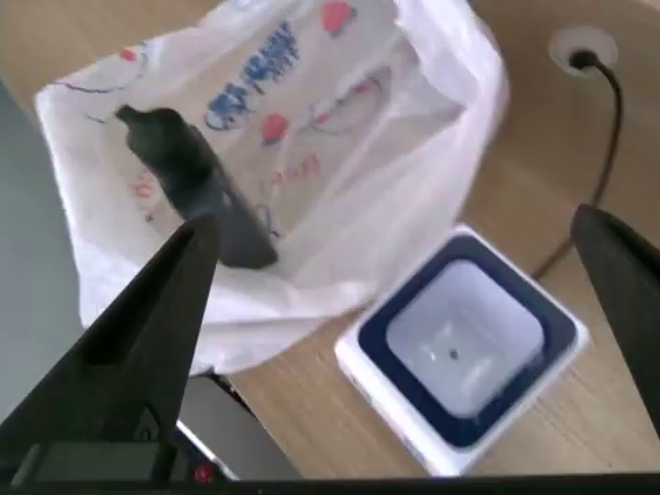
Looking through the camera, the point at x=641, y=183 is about 31.1 centimeters away.
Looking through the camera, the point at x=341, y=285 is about 28.2 centimeters away.
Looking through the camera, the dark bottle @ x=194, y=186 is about 26.3 centimeters away.
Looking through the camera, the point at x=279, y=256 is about 32.2 centimeters away.
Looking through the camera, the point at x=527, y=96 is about 36.4 centimeters away.
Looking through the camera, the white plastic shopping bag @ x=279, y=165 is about 37.0 centimeters away.
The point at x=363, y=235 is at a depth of 31.9 centimeters.
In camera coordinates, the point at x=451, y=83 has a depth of 35.8 centimeters.
